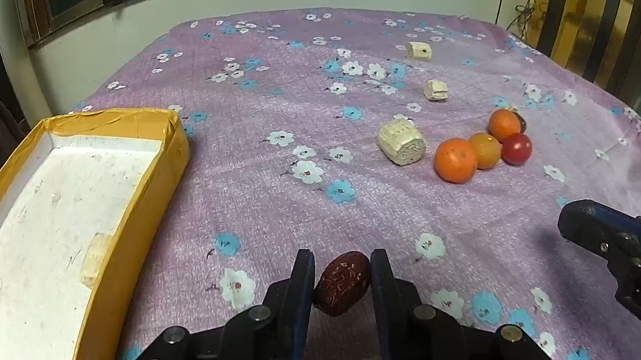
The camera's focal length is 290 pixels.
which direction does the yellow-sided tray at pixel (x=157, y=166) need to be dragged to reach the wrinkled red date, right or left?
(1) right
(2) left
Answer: 1
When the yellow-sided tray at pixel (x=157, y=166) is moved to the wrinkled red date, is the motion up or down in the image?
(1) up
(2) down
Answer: 2
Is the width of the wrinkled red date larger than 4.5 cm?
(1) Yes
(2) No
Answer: 2
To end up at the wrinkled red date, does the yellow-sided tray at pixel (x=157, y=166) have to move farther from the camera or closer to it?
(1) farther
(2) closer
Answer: 2
